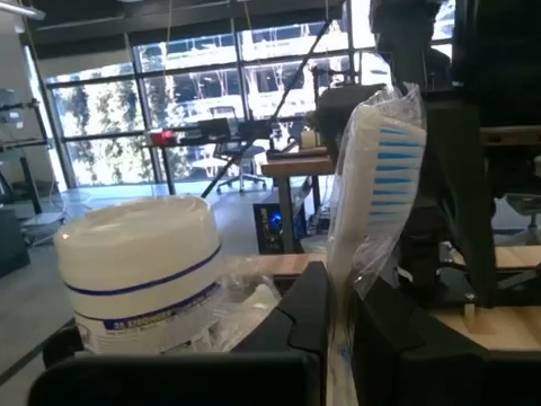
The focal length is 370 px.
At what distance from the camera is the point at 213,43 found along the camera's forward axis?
4311 mm

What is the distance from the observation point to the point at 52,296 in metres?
2.696

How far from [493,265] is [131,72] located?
5.046 meters

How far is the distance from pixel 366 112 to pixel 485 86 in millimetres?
106

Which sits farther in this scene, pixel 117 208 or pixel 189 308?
pixel 117 208

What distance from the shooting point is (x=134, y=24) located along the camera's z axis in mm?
4450

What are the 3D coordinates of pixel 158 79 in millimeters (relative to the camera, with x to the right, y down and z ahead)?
(-1334, -1485, 4531)

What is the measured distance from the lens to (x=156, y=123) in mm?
4642

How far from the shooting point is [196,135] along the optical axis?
4087 millimetres

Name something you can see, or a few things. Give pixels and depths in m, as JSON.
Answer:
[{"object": "wrapped toothbrush", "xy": [374, 186], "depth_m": 0.083}]

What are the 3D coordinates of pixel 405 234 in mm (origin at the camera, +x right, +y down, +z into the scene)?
(173, 40, 453)

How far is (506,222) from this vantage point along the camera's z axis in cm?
260.0

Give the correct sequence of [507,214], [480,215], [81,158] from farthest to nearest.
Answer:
[81,158] > [507,214] > [480,215]

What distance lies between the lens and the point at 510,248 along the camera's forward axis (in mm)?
584

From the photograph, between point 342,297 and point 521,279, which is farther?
point 521,279

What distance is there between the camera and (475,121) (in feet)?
0.452

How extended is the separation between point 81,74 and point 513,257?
17.168ft

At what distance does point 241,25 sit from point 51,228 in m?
2.957
